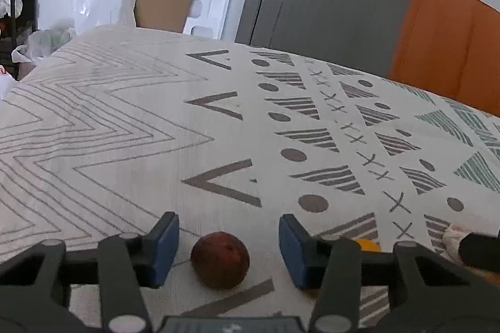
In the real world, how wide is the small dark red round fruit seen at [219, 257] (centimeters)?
2.4 centimeters, roughly.
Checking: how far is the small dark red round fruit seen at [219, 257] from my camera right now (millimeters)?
I'd estimate 139 millimeters.
